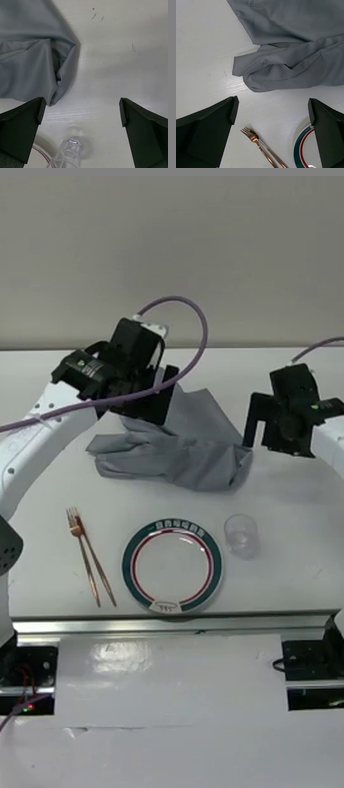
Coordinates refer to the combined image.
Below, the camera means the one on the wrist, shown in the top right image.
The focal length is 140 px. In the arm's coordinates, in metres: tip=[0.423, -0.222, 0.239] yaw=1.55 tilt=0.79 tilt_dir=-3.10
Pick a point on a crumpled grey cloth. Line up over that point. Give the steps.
Crumpled grey cloth: at (312, 52)
Where the gripper would land: (281, 84)
Gap right in the image ≈ 0.075 m
Gap up in the image ≈ 0.079 m
Image right, in the arm's axes = (cos(yaw), sin(yaw)) = (cos(1.55), sin(1.55)) = (0.021, 1.000)
Image up, in the arm's axes = (-sin(yaw), cos(yaw)) = (-1.000, 0.021)
Move = gap right * image right + gap up * image up = 0.075 * (0.021, 1.000) + 0.079 * (-1.000, 0.021) = (-0.077, 0.077) m
New position = tip + move = (0.423, -0.222) + (-0.077, 0.077) = (0.346, -0.145) m
Length of the move = sqrt((-0.077)^2 + 0.077^2) = 0.109 m
Lined up before moving (within 0.02 m)? 0.109 >= 0.02, so no
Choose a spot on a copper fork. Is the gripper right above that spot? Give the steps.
Copper fork: at (254, 139)
Where the gripper would land: (281, 84)
Gap right in the image ≈ -0.077 m
Gap up in the image ≈ -0.162 m
Image right, in the arm's axes = (cos(yaw), sin(yaw)) = (cos(1.55), sin(1.55)) = (0.021, 1.000)
Image up, in the arm's axes = (-sin(yaw), cos(yaw)) = (-1.000, 0.021)
Move = gap right * image right + gap up * image up = -0.077 * (0.021, 1.000) + (-0.162) * (-1.000, 0.021) = (0.160, -0.080) m
New position = tip + move = (0.423, -0.222) + (0.160, -0.080) = (0.583, -0.302) m
Length of the move = sqrt(0.160^2 + (-0.080)^2) = 0.179 m
Lined up (within 0.02 m)? 0.179 >= 0.02, so no
